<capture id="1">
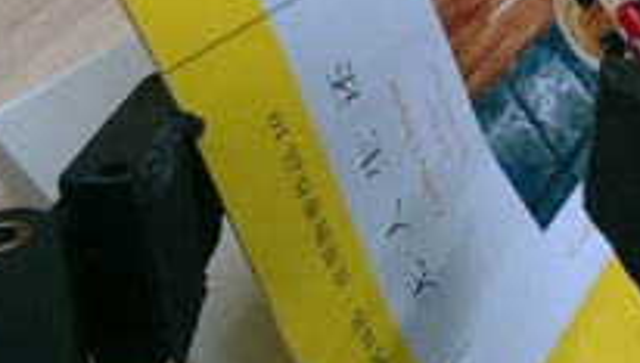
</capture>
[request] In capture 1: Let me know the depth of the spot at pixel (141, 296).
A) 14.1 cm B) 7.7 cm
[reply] B)
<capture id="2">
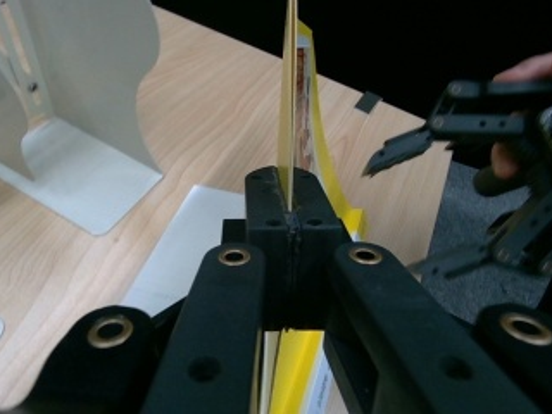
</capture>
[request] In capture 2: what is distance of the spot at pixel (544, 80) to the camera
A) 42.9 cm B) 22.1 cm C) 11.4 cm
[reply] B)
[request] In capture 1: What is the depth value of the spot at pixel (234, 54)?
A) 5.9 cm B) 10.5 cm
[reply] B)
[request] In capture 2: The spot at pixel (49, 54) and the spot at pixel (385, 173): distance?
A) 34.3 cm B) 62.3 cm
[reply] A)
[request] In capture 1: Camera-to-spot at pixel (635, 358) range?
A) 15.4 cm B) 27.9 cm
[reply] A)
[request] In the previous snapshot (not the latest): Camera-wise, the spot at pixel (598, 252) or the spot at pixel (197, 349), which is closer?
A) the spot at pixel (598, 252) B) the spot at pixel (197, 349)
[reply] B)
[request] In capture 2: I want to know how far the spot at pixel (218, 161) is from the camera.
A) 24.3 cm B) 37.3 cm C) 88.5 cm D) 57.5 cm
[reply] B)
